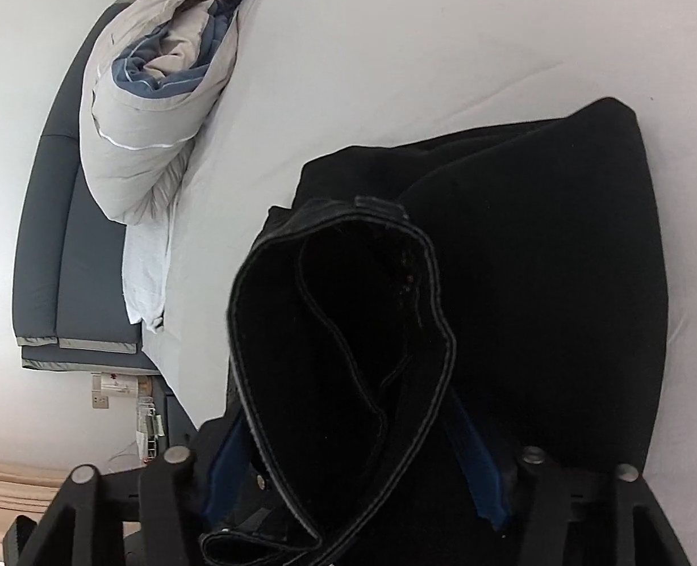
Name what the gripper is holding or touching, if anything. a black fabric garment
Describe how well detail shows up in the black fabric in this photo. dark, with little detail visible
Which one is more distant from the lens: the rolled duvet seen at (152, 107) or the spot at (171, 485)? rolled duvet seen at (152, 107)
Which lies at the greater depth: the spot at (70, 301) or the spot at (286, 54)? spot at (70, 301)
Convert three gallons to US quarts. Three US gallons equal 12 US quarts.
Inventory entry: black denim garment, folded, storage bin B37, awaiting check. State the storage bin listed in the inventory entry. B37
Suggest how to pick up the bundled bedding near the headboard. grip a thick fold and lift slowly
